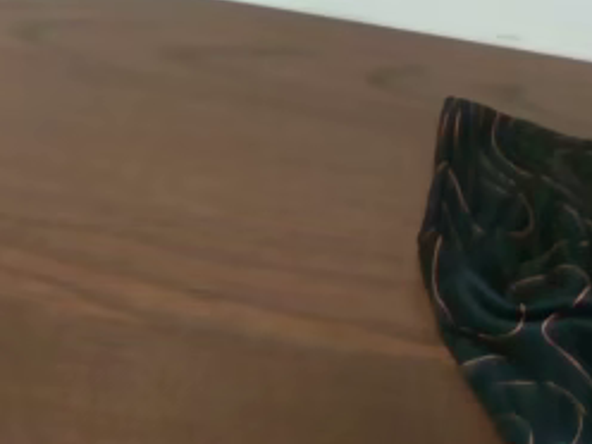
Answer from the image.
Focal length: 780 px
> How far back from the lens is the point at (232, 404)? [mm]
305 millimetres.
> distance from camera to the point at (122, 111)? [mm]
464 millimetres.
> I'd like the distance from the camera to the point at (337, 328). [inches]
13.5 inches.
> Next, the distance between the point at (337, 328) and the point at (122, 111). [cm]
20.4 centimetres.
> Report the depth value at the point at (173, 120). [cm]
46.2 centimetres.
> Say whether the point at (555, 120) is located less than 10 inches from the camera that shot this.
No.
